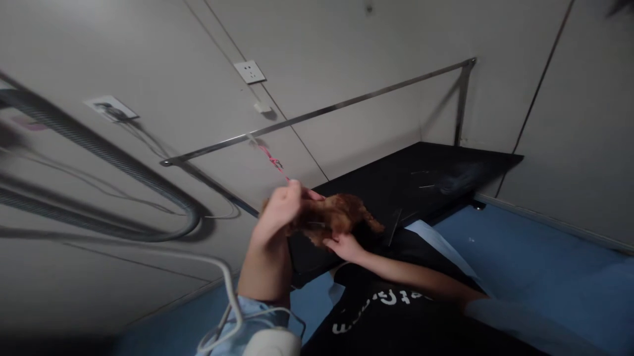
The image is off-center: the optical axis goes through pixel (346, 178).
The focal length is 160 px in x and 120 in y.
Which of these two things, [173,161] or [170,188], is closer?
[173,161]

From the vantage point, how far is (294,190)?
0.841 ft

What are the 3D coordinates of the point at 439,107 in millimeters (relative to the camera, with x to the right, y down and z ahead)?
(589, -600, 989)

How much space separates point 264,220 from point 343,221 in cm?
18.2

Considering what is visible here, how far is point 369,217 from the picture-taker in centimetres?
65.6

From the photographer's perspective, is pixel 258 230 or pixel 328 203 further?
pixel 328 203

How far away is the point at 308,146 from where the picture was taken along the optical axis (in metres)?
0.968

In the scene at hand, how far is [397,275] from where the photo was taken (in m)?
0.330

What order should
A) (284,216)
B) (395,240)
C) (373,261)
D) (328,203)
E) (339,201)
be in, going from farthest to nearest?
(395,240)
(339,201)
(328,203)
(373,261)
(284,216)

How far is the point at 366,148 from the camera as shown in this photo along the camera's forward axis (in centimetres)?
115.6

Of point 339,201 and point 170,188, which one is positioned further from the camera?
point 170,188

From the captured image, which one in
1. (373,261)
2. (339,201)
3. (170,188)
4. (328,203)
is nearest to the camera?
(373,261)

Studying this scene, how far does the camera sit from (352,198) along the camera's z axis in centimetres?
60.7

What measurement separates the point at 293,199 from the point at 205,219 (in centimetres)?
114.0

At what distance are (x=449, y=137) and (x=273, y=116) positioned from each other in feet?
3.603

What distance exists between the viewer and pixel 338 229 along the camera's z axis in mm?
365

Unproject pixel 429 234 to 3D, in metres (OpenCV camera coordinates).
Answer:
(0.318, 0.277, 0.594)

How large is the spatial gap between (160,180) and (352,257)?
1168 millimetres

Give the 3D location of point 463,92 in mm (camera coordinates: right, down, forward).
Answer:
(594, -584, 795)

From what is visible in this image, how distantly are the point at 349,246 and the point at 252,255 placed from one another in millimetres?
218

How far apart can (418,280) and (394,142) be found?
45.19 inches

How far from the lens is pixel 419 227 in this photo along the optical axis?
621 millimetres

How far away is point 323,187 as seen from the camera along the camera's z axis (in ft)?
3.944
